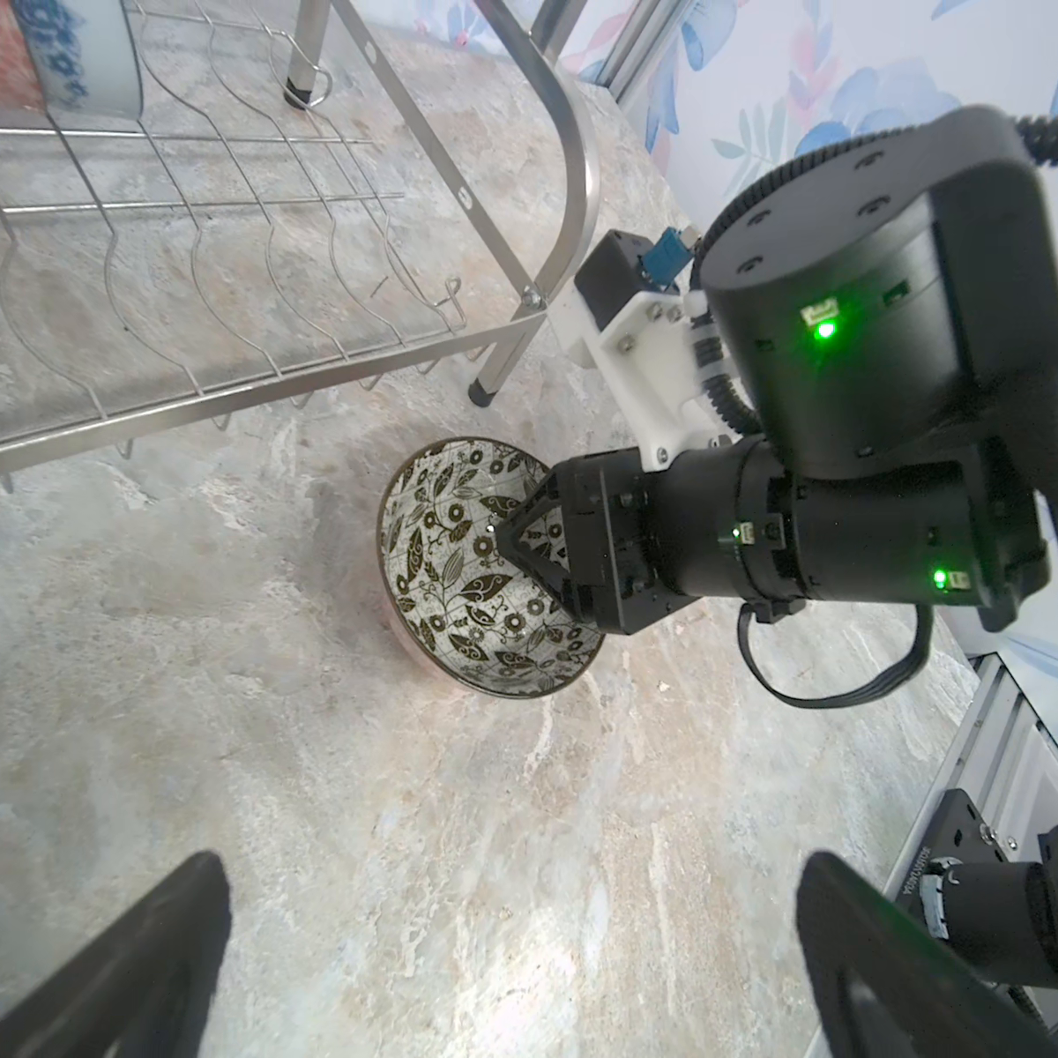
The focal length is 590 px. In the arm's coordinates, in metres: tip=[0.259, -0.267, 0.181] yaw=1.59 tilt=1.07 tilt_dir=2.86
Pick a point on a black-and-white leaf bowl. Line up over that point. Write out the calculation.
Black-and-white leaf bowl: at (474, 567)
Spot straight below the gripper: (297, 901)
Error right in the image ~ 0.063 m
Error up in the image ~ 0.143 m
Image right, in the arm's axes = (cos(yaw), sin(yaw)) = (cos(1.59), sin(1.59)) = (-0.019, 1.000)
Image up, in the arm's axes = (-sin(yaw), cos(yaw)) = (-1.000, -0.019)
Move = error right * image right + error up * image up = 0.063 * (-0.019, 1.000) + 0.143 * (-1.000, -0.019) = (-0.144, 0.060) m
Goal = tip + move = (0.259, -0.267) + (-0.144, 0.060) = (0.115, -0.207) m
Distance to move = sqrt((-0.144)**2 + 0.060**2) = 0.156 m
Lined up already (within 0.02 m)? 0.156 >= 0.02, so no
